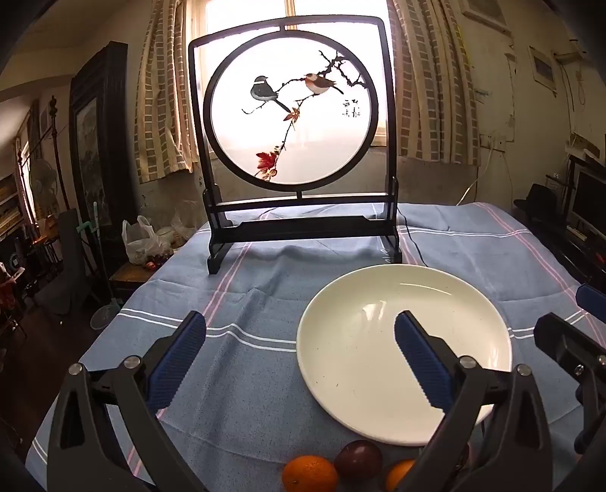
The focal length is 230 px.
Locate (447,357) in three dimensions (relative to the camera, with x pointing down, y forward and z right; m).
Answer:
(0.040, 0.066, 0.054)

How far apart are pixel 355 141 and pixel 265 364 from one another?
14.50 inches

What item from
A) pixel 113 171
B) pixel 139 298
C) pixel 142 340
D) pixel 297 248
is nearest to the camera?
pixel 142 340

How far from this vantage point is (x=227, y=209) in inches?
17.07

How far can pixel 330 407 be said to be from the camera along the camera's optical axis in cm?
16.1

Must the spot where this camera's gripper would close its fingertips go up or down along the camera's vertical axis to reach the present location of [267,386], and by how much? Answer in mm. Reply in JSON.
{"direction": "down", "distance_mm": 112}

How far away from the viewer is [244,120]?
0.346m

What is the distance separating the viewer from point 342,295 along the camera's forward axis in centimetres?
30.3

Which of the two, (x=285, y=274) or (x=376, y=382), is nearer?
(x=376, y=382)

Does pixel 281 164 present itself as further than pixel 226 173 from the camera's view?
No

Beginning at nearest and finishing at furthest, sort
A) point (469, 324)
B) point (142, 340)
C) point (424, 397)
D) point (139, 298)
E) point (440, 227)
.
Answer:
point (424, 397) < point (469, 324) < point (142, 340) < point (139, 298) < point (440, 227)

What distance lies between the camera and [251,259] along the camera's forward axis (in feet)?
1.424

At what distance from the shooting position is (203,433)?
0.507ft

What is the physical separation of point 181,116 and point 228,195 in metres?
0.509

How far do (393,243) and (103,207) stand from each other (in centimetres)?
160.0

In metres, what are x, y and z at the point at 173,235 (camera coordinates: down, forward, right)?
(-0.073, 1.144, -0.693)

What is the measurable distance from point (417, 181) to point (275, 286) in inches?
38.37

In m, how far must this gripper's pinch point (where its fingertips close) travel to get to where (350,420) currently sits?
0.117

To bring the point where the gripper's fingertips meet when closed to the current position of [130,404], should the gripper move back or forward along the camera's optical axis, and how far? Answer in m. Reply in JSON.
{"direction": "back", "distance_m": 0.089}

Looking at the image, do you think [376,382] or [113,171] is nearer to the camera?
[376,382]

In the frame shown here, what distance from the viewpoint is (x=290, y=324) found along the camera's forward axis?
29.6cm

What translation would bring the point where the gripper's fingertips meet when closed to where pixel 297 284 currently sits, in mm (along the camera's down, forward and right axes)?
(21, 240, -3)

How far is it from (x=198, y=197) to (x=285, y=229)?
3.177 ft

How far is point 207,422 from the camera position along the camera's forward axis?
166 millimetres

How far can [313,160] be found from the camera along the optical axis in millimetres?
385

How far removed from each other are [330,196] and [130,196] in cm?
139.2

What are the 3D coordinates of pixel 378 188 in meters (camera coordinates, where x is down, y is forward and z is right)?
(-0.297, 1.068, 0.386)
